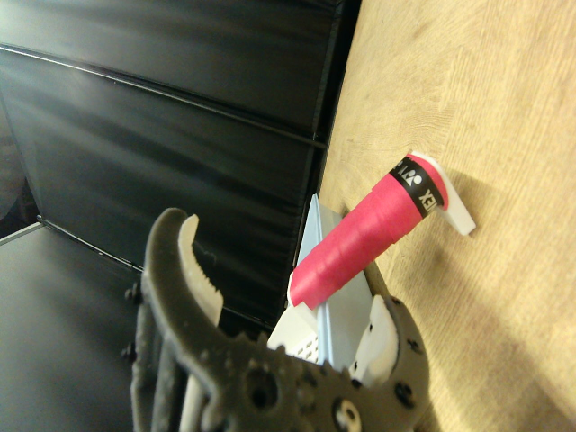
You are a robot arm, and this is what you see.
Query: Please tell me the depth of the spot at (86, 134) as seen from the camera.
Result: ~0.759 m
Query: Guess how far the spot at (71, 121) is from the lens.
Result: ~0.760 m
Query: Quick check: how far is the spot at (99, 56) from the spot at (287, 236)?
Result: ~0.696 m
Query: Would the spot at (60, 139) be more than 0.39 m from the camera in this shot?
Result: yes
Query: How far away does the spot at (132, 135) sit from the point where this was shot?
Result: ~0.730 m
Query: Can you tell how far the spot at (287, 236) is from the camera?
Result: ~0.717 m
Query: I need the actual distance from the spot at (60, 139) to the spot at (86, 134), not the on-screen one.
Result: ~0.099 m
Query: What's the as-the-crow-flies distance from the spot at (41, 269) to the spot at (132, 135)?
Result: ~0.525 m
